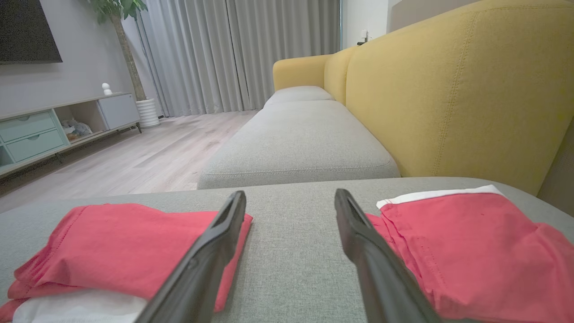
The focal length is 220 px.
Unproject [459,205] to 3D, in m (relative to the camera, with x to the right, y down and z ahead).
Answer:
(0.192, 0.030, 0.240)

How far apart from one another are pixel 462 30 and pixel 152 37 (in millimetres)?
4080

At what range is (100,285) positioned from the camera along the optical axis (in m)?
0.18

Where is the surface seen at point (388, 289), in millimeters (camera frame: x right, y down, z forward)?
(28, 30, 60)

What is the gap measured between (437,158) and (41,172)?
107.76 inches

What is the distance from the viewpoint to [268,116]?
3.442ft

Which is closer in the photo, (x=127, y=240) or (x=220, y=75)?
(x=127, y=240)

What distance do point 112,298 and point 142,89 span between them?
11.556ft

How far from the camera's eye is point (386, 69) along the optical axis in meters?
0.76

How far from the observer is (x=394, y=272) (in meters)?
0.06

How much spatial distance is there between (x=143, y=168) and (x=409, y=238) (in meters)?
1.84

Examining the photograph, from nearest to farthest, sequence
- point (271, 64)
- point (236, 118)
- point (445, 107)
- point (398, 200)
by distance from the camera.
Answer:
point (398, 200), point (445, 107), point (236, 118), point (271, 64)

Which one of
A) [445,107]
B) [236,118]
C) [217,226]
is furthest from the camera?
[236,118]

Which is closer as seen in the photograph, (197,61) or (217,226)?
(217,226)

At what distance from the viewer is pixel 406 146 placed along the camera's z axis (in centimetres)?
60.7

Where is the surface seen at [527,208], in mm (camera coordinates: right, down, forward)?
(358, 44, 312)

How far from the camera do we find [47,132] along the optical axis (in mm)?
1675

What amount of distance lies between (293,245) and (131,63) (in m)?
3.56

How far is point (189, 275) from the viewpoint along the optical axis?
66mm

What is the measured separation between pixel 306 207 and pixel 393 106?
550 mm

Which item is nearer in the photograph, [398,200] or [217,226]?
[217,226]

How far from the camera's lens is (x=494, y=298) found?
15.6 cm

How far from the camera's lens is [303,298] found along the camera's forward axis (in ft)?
0.64
